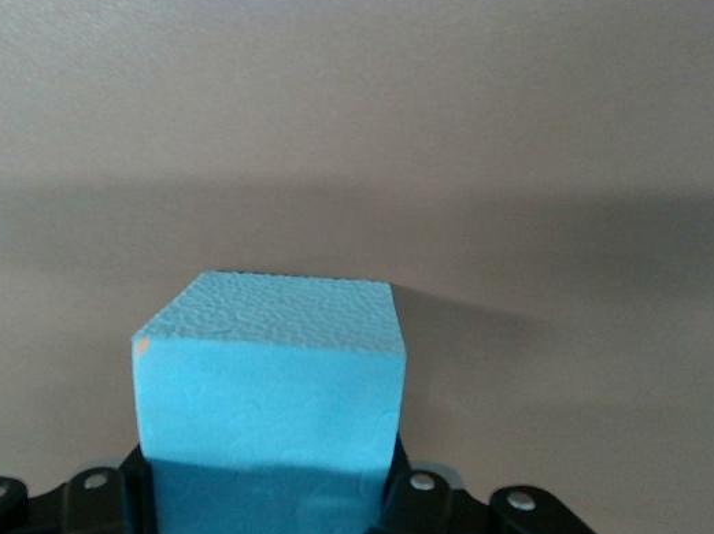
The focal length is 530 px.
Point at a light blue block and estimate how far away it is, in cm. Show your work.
Pixel: (269, 378)
Edge pixels: (137, 421), (398, 421)
Span in the image = 398 - 137 = 261 px
Real span ≈ 5.6 cm
Depth = focal length × real span / span in the image = 530 × 5.6 / 261 = 11.4 cm
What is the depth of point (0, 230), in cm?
17.6
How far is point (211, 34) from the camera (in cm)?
14.9
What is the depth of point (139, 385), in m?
0.11
